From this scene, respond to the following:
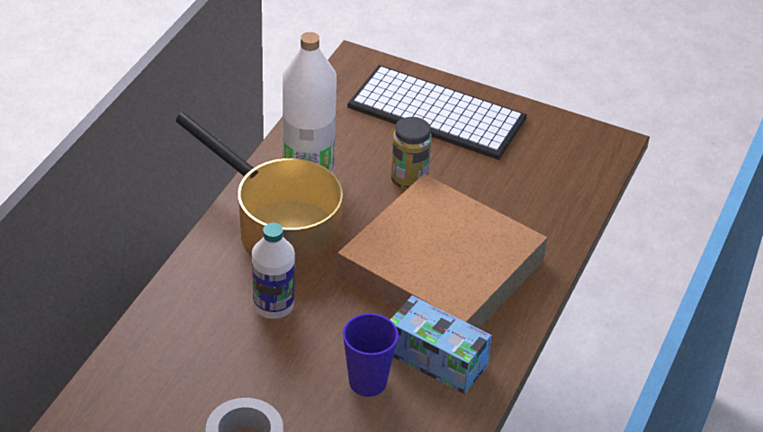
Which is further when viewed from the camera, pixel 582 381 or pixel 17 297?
pixel 582 381

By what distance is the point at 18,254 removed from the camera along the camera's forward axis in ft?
8.12

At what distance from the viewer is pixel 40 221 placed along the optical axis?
2.51 metres

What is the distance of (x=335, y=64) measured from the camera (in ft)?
9.68

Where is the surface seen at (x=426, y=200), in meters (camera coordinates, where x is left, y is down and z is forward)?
(-0.076, -0.026, 2.609)

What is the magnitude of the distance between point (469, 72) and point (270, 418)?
1843mm

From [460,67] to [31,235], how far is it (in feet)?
5.57

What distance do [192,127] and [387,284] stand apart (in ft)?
1.45

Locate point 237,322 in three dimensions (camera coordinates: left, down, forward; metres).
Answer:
(0.228, 0.168, 2.466)

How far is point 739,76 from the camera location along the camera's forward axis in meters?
3.98

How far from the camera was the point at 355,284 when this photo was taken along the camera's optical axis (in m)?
2.53

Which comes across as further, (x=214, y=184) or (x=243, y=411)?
(x=214, y=184)

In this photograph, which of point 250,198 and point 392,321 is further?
point 250,198

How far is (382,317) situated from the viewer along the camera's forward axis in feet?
7.67

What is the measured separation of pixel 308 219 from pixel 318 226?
13.7 centimetres

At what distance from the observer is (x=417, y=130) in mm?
2637

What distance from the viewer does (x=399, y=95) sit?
9.397ft
